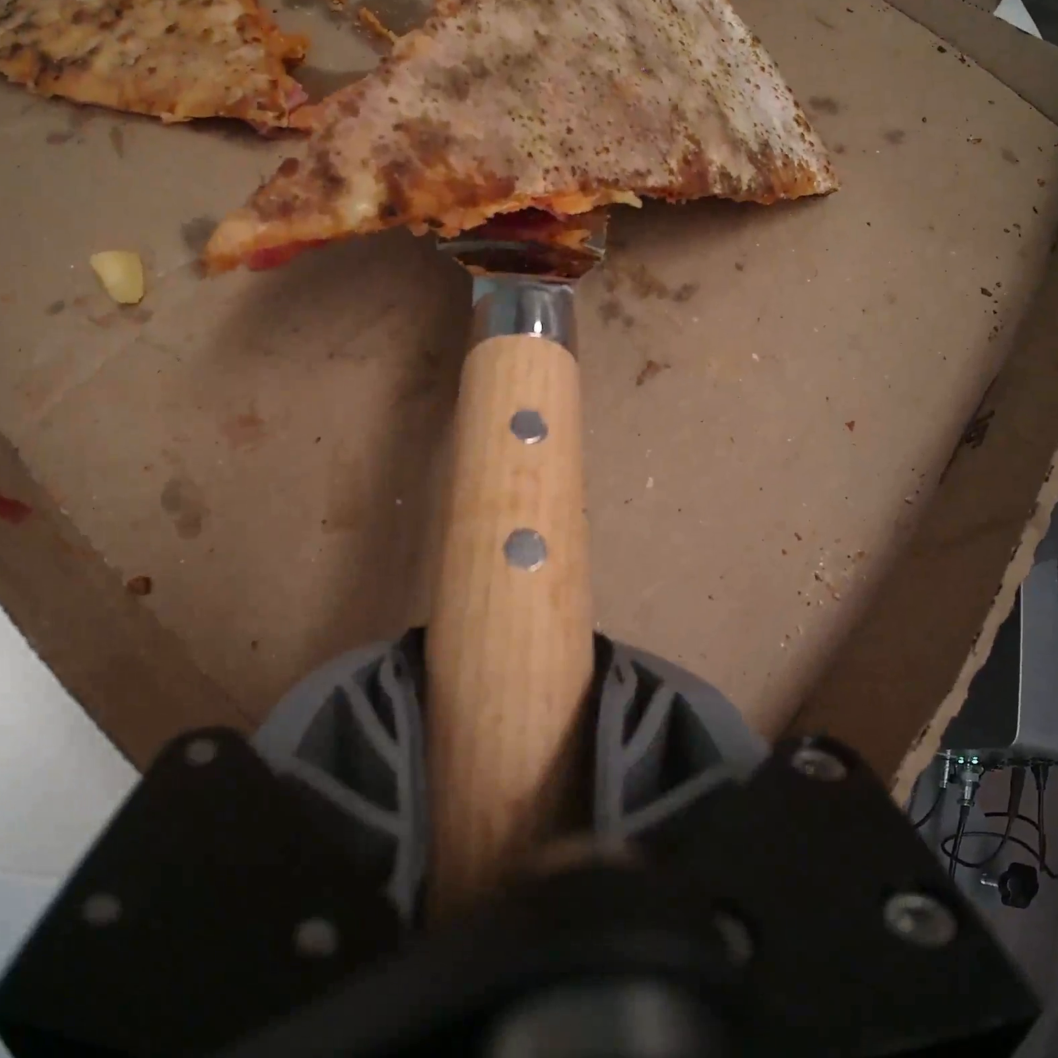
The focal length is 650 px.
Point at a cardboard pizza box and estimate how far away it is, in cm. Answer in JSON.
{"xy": [836, 392], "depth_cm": 19.9}
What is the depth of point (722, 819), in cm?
6.8
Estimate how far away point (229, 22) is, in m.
0.221
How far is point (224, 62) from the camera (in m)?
0.210
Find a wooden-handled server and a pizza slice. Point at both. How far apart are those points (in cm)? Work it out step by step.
Wooden-handled server: at (513, 619), depth ≈ 10.4 cm
Pizza slice: at (124, 3), depth ≈ 22.1 cm
Gap in the image plane ≈ 25.1 cm
Depth gap = 22.1 - 10.4 = 11.7 cm
Distance = √(gap in the image plane² + depth gap²) = √(25.1² + 11.7²) = 27.7 cm
